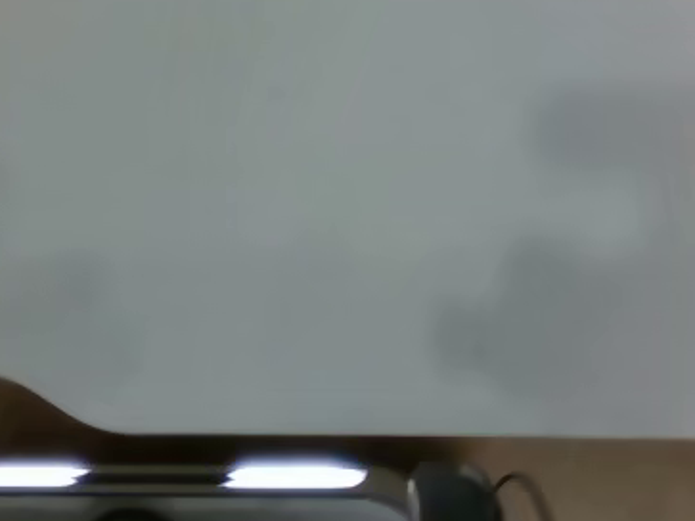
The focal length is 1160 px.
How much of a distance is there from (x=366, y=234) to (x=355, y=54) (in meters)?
0.067

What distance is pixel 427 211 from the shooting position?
17.21 inches

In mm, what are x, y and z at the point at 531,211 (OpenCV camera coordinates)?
(67, -18, 434)

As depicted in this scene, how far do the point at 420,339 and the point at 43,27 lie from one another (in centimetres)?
18.7

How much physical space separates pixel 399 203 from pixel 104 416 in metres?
0.143

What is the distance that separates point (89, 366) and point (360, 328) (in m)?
0.108

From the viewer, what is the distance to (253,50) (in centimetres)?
43.4

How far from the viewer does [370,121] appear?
434mm

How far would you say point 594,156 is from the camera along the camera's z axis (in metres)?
0.430

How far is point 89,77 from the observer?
44.0 centimetres

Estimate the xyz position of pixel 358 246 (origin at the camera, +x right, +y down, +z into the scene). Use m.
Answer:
(0.004, -0.005, 0.441)

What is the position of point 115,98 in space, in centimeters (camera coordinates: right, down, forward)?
(-8.9, -6.2, 44.0)

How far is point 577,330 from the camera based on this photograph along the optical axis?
0.439 m

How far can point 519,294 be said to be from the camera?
1.438 feet

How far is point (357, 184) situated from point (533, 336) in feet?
0.282

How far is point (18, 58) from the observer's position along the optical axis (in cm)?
44.1

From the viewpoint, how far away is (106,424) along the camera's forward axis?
17.99 inches

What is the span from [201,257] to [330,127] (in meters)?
0.070
